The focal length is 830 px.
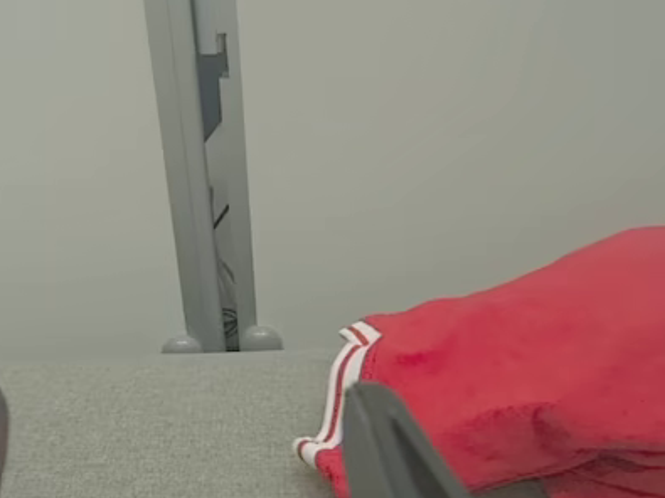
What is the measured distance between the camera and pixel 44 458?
13.39 inches

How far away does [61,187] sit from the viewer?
2.282ft

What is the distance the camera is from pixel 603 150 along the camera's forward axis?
0.724 metres

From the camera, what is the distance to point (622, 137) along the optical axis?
0.720 meters

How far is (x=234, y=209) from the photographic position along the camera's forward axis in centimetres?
72.6

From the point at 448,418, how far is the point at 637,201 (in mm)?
485

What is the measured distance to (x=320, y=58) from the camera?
68.6cm

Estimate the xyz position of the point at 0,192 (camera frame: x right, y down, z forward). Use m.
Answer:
(-0.288, -0.052, 0.692)

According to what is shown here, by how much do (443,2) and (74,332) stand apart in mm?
416

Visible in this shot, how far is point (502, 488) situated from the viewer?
326 mm

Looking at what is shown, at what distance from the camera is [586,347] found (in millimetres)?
328

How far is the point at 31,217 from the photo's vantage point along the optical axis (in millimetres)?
701

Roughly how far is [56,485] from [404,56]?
472mm

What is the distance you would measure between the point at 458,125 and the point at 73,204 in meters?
0.326

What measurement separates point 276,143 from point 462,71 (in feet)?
0.502

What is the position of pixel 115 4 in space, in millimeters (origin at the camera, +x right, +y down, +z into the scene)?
(-171, -193, 652)

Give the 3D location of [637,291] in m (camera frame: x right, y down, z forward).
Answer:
(0.117, 0.018, 0.355)
